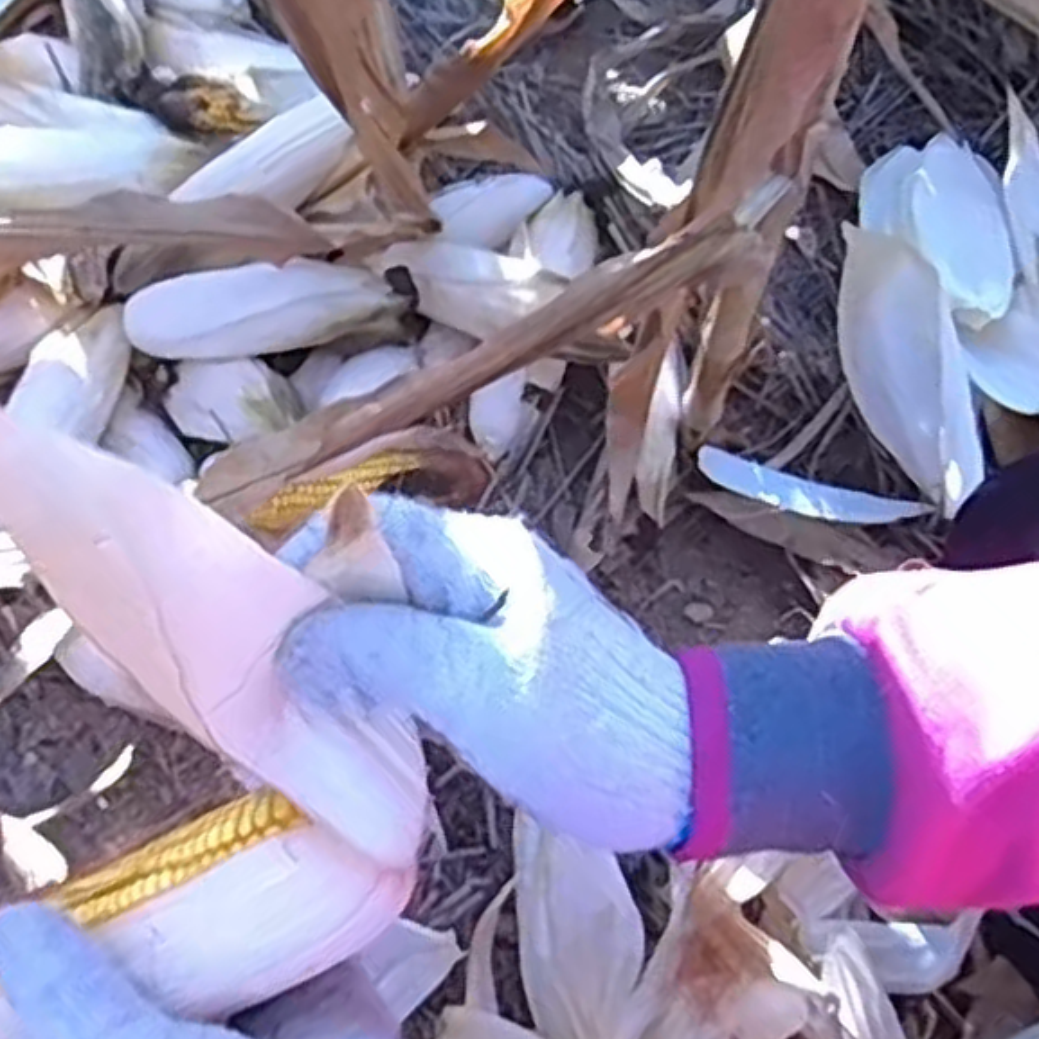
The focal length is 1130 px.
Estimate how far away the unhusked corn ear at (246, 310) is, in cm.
82.5
